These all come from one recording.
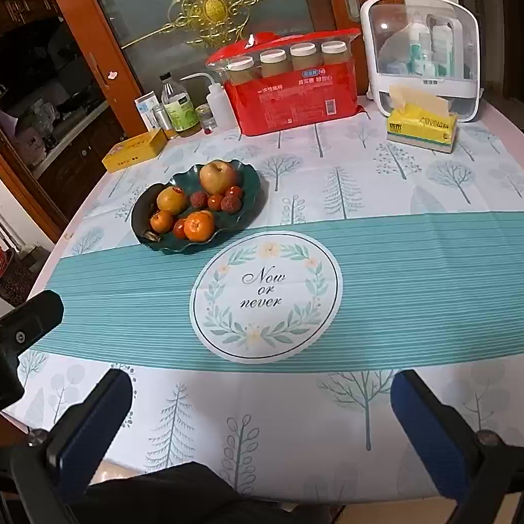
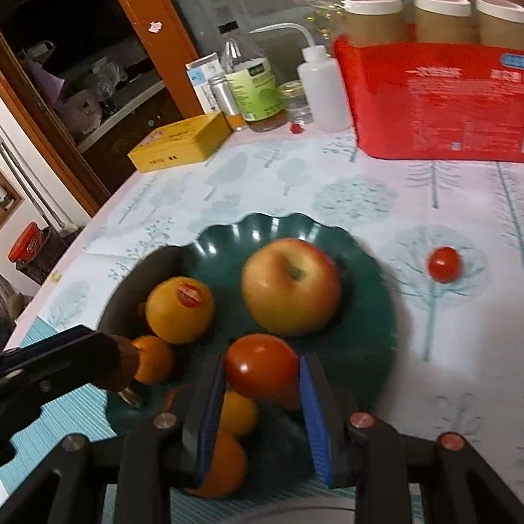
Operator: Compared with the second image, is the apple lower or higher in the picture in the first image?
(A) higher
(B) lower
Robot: A
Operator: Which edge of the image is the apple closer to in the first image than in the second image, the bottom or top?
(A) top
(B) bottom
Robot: A
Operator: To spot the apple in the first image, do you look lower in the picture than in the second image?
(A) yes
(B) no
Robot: B
